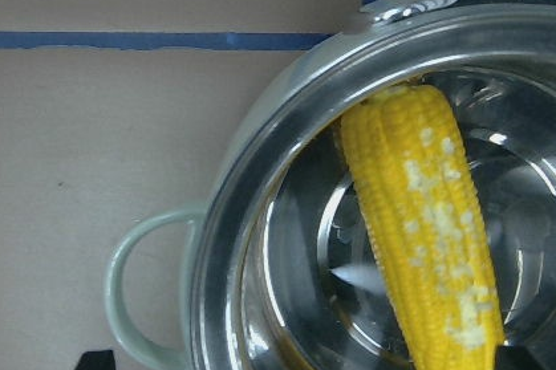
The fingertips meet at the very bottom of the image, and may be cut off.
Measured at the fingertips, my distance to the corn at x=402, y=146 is 5.1 inches.
